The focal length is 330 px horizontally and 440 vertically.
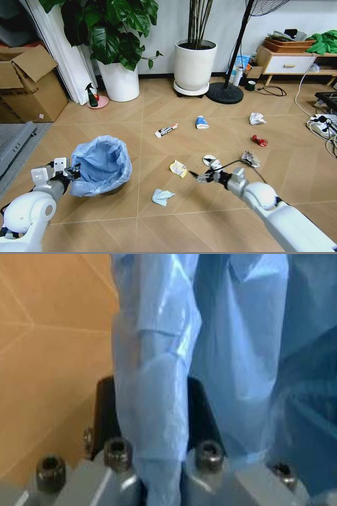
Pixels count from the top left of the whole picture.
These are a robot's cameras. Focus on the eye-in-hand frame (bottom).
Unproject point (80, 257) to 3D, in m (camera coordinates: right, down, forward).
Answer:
(-0.170, -0.176, 0.611)

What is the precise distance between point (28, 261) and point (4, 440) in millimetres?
274

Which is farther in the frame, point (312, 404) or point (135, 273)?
point (312, 404)

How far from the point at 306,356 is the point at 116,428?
14.5 cm

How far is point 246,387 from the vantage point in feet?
0.57

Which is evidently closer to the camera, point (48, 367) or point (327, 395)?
point (327, 395)

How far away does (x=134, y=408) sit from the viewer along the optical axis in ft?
0.29

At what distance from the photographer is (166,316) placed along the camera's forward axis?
0.261 ft

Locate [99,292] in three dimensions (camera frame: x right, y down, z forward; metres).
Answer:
(-0.126, -0.119, 0.583)

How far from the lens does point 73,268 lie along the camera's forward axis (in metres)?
0.60

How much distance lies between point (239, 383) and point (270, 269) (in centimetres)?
4.5

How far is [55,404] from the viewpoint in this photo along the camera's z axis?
1.601ft

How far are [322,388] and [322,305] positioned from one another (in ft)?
0.16

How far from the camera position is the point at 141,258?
8.2 cm

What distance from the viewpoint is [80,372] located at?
51.6 cm

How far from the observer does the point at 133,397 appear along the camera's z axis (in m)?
0.09

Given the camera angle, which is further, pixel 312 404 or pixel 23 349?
pixel 23 349
